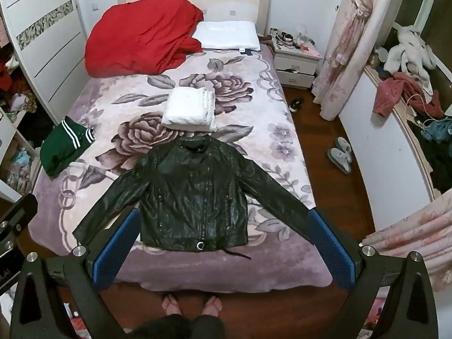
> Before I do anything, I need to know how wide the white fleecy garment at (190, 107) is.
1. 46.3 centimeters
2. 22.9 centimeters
2.
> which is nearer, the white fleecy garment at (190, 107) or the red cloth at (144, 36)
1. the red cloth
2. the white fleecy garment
2.
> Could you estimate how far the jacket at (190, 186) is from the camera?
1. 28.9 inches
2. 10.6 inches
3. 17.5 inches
1.
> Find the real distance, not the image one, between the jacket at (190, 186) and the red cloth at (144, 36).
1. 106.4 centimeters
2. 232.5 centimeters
1.
